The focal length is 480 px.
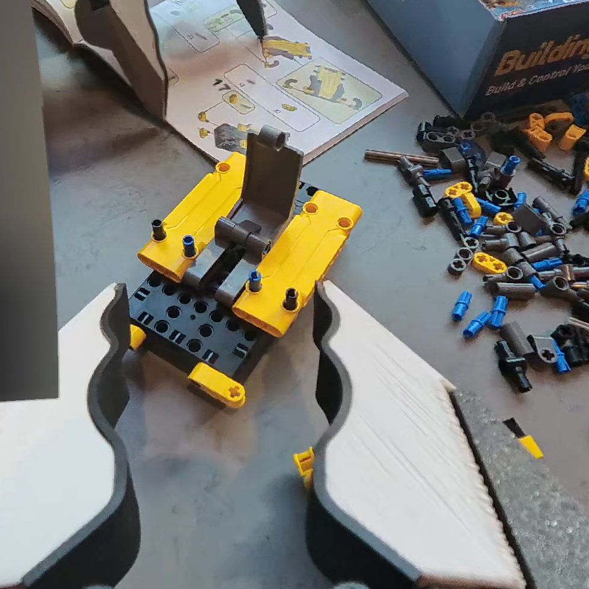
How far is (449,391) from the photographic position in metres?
0.099

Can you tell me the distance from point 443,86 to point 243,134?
0.404ft

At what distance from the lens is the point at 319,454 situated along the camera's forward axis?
0.080 m

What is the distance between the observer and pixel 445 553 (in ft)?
0.217

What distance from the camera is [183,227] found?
8.15 inches

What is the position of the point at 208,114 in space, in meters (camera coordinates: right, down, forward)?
(-0.056, -0.107, 0.298)

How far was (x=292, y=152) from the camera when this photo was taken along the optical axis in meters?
0.190

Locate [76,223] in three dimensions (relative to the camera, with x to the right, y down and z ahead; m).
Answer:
(-0.117, -0.037, 0.245)

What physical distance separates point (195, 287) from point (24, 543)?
0.465 feet

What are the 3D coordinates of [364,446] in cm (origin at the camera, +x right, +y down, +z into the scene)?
(1.1, 2.6, 8.2)

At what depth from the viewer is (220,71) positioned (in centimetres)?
31.6

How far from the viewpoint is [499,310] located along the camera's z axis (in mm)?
233

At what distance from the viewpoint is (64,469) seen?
0.229 ft

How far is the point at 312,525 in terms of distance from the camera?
0.075 meters
